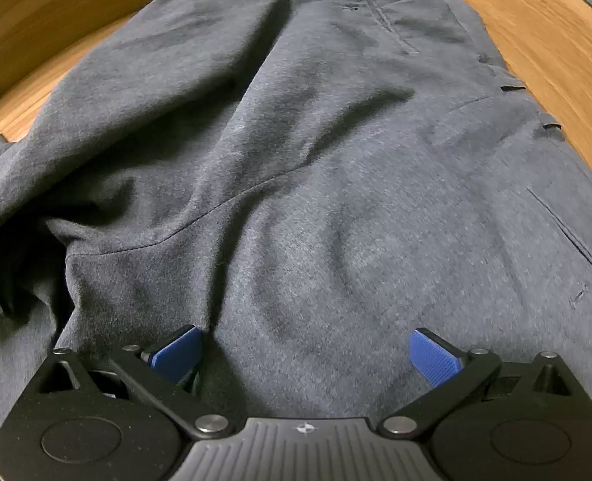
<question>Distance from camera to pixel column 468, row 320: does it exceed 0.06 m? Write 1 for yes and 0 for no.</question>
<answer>1</answer>
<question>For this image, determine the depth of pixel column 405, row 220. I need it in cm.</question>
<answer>15.2 cm</answer>
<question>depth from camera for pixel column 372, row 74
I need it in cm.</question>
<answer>18.9 cm</answer>
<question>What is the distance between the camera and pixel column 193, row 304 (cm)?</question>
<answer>13.7 cm</answer>
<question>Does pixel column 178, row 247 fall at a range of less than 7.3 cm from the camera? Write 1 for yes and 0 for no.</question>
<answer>0</answer>
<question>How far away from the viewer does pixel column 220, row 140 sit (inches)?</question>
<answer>6.6 in</answer>
